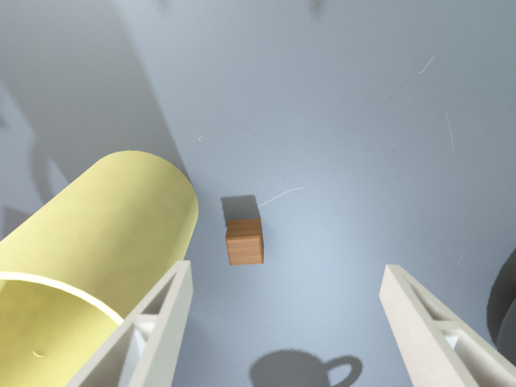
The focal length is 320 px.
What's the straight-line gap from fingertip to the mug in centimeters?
7.0 centimeters
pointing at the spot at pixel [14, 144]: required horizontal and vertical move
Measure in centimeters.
16.0 centimeters left / 1.6 centimeters up
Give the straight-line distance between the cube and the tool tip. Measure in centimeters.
9.0 centimeters
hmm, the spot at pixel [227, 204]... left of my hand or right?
left
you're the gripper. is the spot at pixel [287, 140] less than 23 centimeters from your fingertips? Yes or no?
yes
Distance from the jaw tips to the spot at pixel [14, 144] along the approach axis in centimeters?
10.0 centimeters
